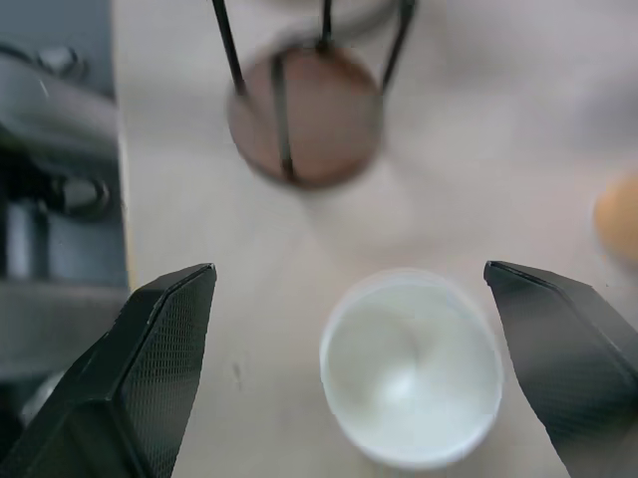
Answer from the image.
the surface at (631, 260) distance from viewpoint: 259 mm
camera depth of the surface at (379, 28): 287 mm
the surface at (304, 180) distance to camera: 260 mm
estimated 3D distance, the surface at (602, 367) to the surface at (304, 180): 212 mm
